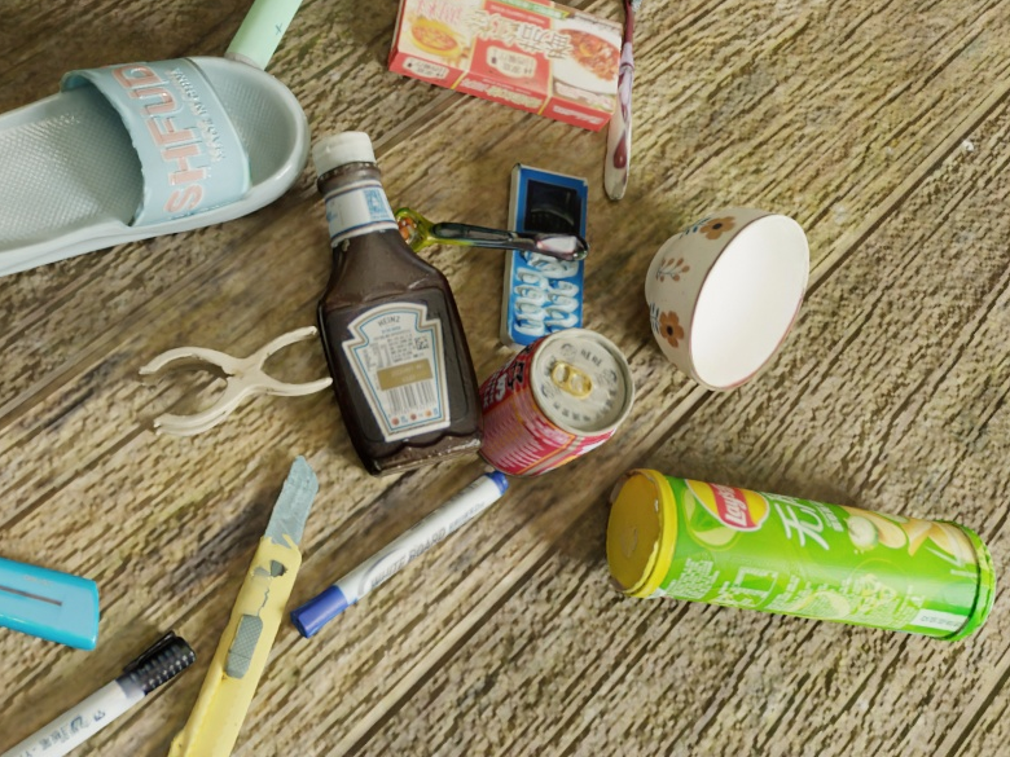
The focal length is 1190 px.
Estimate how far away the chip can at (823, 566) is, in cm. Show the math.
Edges: (607, 527), (995, 581)
True size across the view: about 22.6 cm
Apparent size = sqrt((995 - 607)^2 + (581 - 527)^2) = 392 px
Depth = focal length * true size / apparent size = 1190 * 22.6 / 392 = 68.6 cm
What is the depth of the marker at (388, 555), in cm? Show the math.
Edges: (296, 628), (505, 476)
True size across the view: about 14.3 cm
Apparent size = sqrt((505 - 296)^2 + (628 - 476)^2) = 258 px
Depth = focal length * true size / apparent size = 1190 * 14.3 / 258 = 66.0 cm
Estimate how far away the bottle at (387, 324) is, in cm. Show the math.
Edges: (339, 132), (428, 464)
True size across the view: about 19.6 cm
Apparent size = sqrt((428 - 339)^2 + (464 - 132)^2) = 344 px
Depth = focal length * true size / apparent size = 1190 * 19.6 / 344 = 67.8 cm
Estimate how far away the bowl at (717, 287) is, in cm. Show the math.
Edges: (726, 209), (726, 390)
True size across the view: about 11.2 cm
Apparent size = 390 - 209 = 181 px
Depth = focal length * true size / apparent size = 1190 * 11.2 / 181 = 73.6 cm
